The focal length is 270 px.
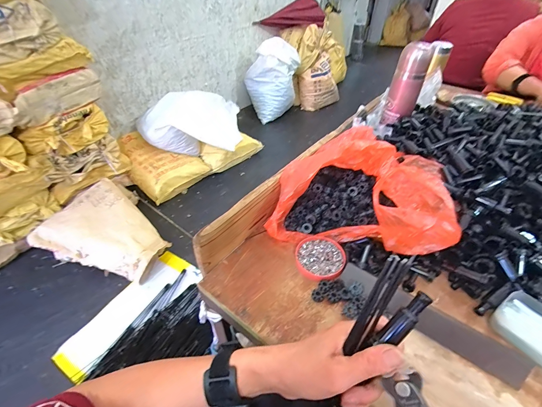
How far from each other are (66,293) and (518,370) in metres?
1.617

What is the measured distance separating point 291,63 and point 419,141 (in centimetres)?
195.2

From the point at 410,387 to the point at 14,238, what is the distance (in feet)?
5.836

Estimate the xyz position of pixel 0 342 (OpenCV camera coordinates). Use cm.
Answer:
(-111.5, 57.3, 112.1)

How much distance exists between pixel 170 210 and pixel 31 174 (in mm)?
680

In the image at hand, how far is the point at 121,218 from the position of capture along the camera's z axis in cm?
143.7

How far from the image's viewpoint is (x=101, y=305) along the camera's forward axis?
1.231 meters

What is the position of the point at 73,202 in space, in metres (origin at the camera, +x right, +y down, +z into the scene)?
(-1.076, -0.003, 1.484)

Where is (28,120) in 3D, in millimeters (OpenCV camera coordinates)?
(-1153, -393, 1294)

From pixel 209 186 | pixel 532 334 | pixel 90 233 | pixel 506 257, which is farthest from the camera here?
pixel 209 186

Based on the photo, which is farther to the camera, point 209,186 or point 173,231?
point 209,186

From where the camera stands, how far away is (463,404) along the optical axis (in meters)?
0.320

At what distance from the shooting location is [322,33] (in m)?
2.392

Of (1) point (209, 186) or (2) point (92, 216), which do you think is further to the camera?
(1) point (209, 186)

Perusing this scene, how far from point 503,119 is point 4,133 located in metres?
1.881

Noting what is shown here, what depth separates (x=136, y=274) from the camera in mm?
1272

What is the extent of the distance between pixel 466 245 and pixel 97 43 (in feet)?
6.673

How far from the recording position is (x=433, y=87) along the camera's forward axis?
66.3cm

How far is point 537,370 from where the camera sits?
0.349 m

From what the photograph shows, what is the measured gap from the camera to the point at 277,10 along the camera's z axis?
2.378 m

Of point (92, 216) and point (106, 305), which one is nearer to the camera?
point (106, 305)

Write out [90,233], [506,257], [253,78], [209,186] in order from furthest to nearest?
[253,78]
[209,186]
[90,233]
[506,257]

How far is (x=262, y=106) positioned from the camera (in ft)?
8.168
